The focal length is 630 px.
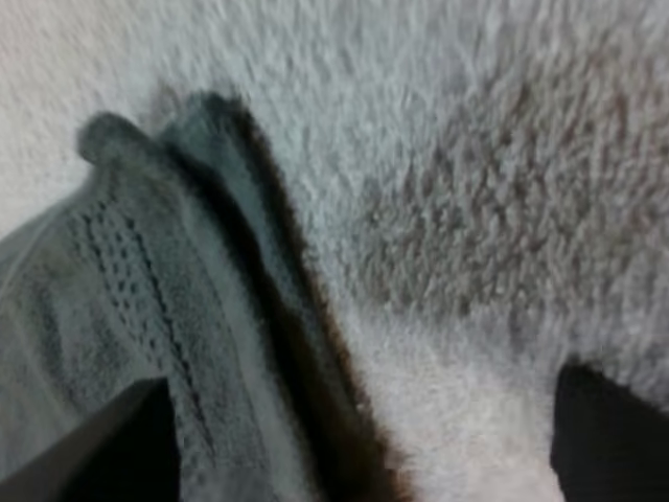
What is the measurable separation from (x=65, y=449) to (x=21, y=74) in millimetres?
184

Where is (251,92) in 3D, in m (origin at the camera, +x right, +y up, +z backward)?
(-0.021, 0.039, -0.149)

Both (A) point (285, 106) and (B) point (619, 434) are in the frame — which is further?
(A) point (285, 106)

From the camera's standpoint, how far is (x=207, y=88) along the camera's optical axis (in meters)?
0.16

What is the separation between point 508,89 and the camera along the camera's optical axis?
10.7cm

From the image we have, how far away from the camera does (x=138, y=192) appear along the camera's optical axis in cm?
15.3

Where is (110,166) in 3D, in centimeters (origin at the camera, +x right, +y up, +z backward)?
(-5.7, 2.3, -15.8)

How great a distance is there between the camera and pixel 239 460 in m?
0.16

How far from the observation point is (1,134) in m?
0.25

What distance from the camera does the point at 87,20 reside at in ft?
0.60

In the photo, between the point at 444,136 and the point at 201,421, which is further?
the point at 201,421

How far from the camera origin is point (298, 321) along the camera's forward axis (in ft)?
0.51

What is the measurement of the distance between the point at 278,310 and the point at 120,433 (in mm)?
71

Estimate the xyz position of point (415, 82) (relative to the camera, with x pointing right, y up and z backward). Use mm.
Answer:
(14, 33, -118)

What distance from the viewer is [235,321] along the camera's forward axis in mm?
144

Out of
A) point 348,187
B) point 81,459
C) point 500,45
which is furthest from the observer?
point 348,187

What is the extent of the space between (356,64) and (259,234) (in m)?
0.04

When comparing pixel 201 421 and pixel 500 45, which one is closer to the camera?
pixel 500 45

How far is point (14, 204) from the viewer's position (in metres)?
0.26

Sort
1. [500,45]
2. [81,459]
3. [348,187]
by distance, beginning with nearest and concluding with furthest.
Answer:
[81,459] → [500,45] → [348,187]

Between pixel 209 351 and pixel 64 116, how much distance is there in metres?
0.11

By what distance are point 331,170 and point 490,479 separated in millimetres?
75
